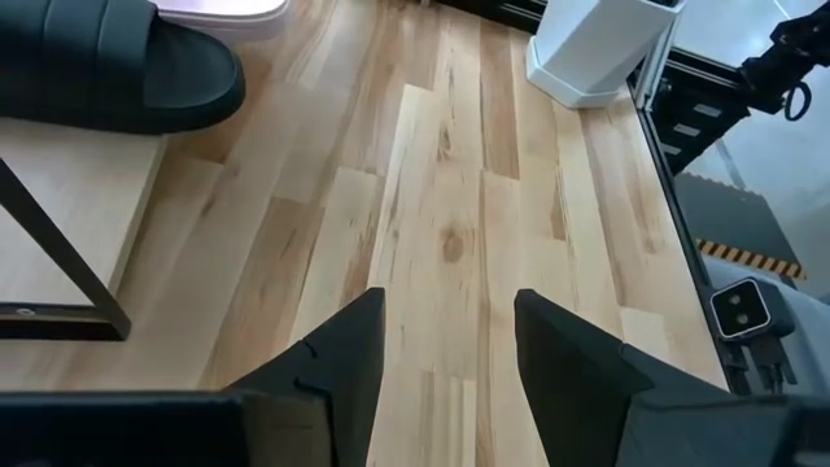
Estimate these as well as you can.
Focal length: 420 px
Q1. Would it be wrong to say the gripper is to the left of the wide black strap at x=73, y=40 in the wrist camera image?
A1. Yes

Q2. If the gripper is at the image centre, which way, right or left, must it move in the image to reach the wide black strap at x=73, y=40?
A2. Left

